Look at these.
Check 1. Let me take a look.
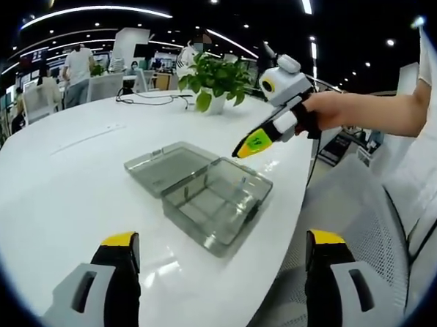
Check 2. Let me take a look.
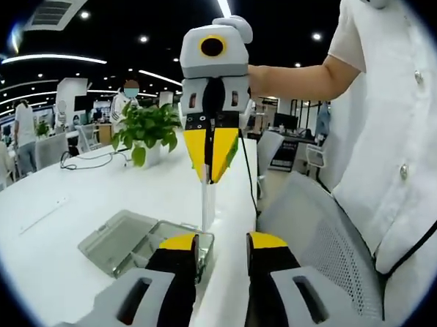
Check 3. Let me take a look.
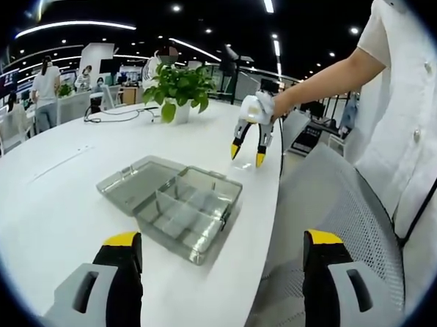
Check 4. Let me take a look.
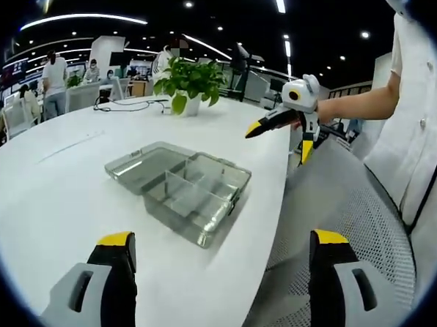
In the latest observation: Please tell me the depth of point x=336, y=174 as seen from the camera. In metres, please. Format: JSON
{"answer_m": 0.228}
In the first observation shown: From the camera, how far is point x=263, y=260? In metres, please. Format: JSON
{"answer_m": 0.185}
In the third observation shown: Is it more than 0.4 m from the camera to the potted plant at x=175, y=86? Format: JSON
{"answer": true}
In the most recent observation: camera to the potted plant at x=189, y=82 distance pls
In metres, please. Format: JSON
{"answer_m": 0.621}
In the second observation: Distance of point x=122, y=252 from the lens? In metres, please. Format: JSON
{"answer_m": 0.202}
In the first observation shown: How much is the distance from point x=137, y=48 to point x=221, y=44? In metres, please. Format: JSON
{"answer_m": 3.125}
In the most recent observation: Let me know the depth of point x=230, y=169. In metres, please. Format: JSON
{"answer_m": 0.298}
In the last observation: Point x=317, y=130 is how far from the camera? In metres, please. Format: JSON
{"answer_m": 0.279}
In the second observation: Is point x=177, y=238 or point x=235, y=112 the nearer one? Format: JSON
{"answer": "point x=177, y=238"}
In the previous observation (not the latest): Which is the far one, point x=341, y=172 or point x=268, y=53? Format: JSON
{"answer": "point x=268, y=53"}
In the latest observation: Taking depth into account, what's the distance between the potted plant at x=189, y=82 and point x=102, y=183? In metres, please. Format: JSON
{"answer_m": 0.566}
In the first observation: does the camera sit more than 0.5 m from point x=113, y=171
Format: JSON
{"answer": false}
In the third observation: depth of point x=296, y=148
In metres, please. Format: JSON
{"answer_m": 2.838}
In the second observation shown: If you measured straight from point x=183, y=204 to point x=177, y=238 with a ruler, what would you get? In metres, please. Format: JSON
{"answer_m": 0.351}
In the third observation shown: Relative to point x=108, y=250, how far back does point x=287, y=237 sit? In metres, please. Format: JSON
{"answer_m": 0.172}
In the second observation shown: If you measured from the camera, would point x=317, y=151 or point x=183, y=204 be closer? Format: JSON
{"answer": "point x=183, y=204"}
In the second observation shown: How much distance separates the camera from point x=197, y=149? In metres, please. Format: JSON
{"answer_m": 0.129}
